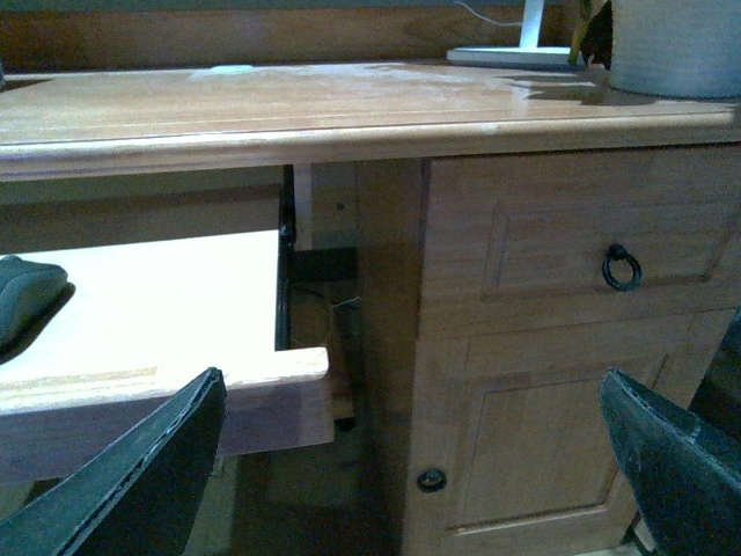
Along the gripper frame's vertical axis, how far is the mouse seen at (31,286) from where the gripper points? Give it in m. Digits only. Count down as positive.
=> 0.066
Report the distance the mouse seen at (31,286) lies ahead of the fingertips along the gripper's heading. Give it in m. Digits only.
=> 0.154
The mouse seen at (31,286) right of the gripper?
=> no
